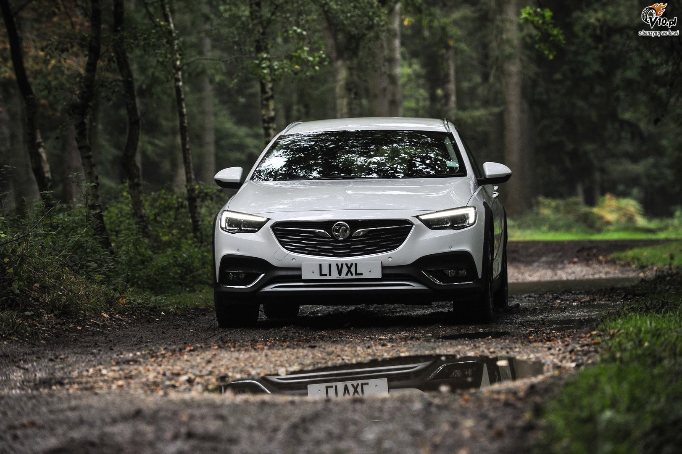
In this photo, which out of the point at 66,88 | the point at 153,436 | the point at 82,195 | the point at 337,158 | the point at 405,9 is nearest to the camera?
the point at 153,436

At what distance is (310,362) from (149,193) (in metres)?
21.4

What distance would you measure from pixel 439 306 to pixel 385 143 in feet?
10.5

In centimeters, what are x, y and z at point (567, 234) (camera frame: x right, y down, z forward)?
(727, 24, 5350)

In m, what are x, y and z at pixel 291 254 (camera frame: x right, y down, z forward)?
(-0.40, 0.22, 13.36)

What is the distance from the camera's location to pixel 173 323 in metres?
16.7

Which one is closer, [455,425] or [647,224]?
[455,425]

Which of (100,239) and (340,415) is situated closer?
(340,415)

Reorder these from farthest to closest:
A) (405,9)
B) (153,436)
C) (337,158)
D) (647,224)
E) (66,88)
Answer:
(647,224) → (405,9) → (66,88) → (337,158) → (153,436)

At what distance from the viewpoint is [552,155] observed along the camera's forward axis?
75125 millimetres

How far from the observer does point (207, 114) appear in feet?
223

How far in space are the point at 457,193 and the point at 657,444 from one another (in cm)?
779

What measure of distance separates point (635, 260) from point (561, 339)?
20.4m

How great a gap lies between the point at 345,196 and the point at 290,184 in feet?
3.85

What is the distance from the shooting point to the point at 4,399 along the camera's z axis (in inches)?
365

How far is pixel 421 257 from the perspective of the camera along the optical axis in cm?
1315

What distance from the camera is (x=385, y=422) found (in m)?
7.36

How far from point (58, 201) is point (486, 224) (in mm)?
6172

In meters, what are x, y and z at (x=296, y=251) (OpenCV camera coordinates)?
(-0.36, 0.19, 13.40)

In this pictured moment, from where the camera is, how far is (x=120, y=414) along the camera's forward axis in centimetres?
789

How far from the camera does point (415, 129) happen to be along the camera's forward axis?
16.6m

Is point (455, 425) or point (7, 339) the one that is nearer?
point (455, 425)

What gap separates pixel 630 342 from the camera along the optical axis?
9969mm
